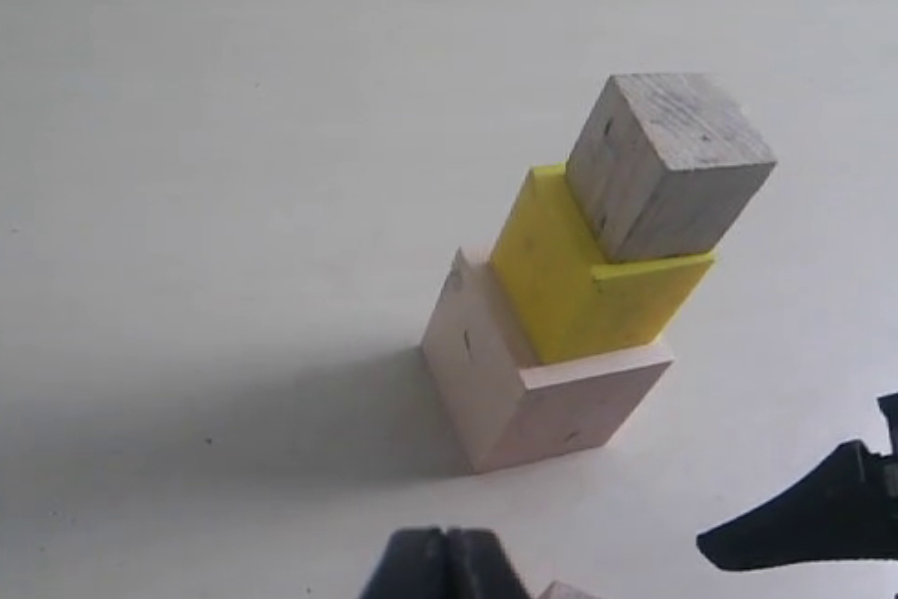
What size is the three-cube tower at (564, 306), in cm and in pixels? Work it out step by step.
Physical size ~ 19.9 cm
Opposite edges: (458, 434), (736, 103)
Size in the image = sqrt((736 - 458)**2 + (434 - 103)**2) = 432 px
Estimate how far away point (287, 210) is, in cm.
51.3
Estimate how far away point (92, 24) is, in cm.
56.1
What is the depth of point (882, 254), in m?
0.628
